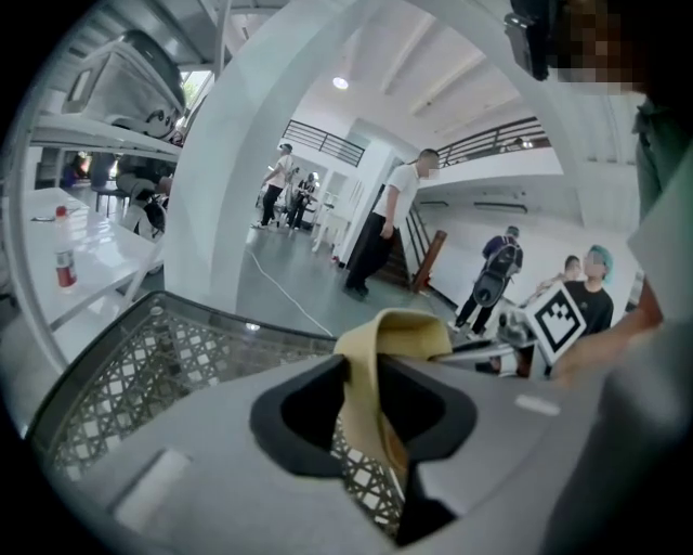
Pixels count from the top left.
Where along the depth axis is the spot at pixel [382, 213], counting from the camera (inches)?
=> Approximately 55.6 inches
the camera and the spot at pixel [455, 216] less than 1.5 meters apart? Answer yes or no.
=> No
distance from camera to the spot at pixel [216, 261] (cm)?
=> Approximately 43.3 centimeters
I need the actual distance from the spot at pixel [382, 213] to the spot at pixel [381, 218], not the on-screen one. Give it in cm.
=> Approximately 5.1 centimeters
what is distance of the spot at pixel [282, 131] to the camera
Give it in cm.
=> Approximately 46.6 centimeters
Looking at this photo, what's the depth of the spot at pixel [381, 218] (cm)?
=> Approximately 144.1 centimeters
